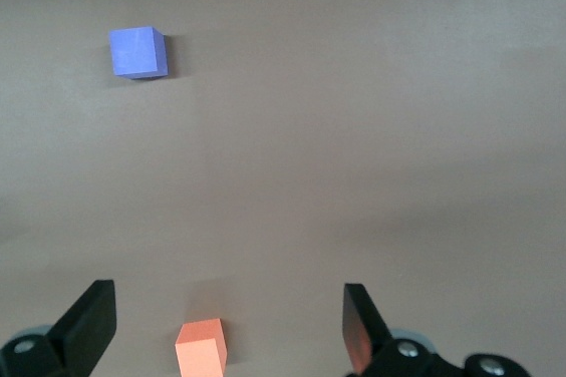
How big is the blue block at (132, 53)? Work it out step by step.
True span ≈ 7.3 cm
Opposite edges: (112, 56), (165, 50)
Span in the image = sqrt((165 - 112)^2 + (56 - 50)^2) = 53 px
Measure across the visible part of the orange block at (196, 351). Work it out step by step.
True span ≈ 7.3 cm
Opposite edges: (176, 355), (225, 347)
Span in the image = sqrt((225 - 176)^2 + (355 - 347)^2) = 50 px
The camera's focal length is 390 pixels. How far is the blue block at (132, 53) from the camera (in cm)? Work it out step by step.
Depth = focal length * true span / span in the image = 390 * 7.3 / 53 = 53.7 cm
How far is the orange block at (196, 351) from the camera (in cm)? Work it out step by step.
Depth = focal length * true span / span in the image = 390 * 7.3 / 50 = 56.9 cm
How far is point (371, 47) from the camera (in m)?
0.577
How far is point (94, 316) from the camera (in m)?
0.130
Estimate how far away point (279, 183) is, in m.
0.597
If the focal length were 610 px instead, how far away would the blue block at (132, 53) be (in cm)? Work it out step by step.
Depth = focal length * true span / span in the image = 610 * 7.3 / 53 = 84.0 cm
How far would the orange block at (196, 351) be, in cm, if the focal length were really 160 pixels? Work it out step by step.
Depth = focal length * true span / span in the image = 160 * 7.3 / 50 = 23.4 cm
